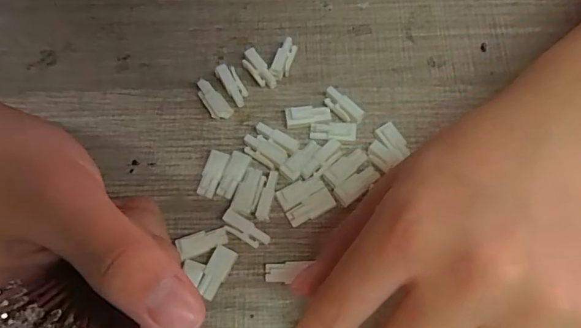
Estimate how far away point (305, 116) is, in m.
0.24
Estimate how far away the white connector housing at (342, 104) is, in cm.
24.3
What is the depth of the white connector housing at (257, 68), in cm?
25.2
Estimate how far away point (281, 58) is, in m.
0.25
